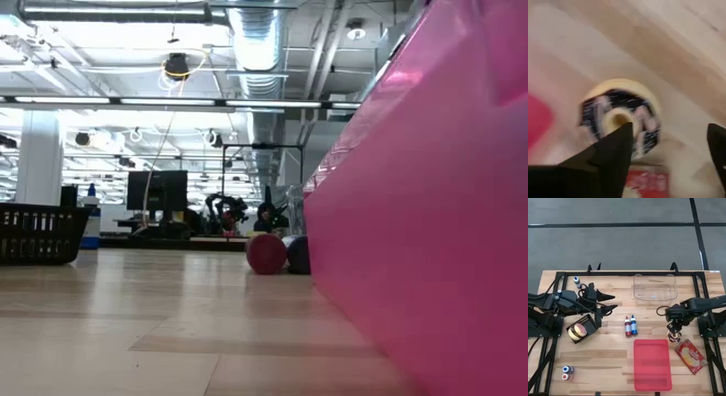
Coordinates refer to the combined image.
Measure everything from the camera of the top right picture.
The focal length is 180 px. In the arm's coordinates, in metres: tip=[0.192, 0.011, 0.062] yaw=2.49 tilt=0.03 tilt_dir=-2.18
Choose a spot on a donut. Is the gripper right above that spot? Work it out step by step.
Donut: pixel (620, 119)
Spot straight below the gripper: (664, 92)
Error right in the image ≈ -0.042 m
Error up in the image ≈ -0.019 m
Image right, in the arm's axes = (cos(yaw), sin(yaw)) = (cos(2.49), sin(2.49)) = (-0.795, 0.606)
Image up, in the arm's axes = (-sin(yaw), cos(yaw)) = (-0.606, -0.795)
Move = error right × image right + error up × image up = -0.042 × (-0.795, 0.606) + (-0.019) × (-0.606, -0.795) = (0.045, -0.010) m
Goal = tip + move = (0.192, 0.011) + (0.045, -0.010) = (0.237, 0.001) m
Distance to move = √(0.045² + (-0.010)²) = 0.046 m
Lined up (within 0.02 m)? 0.046 ≥ 0.02, so no
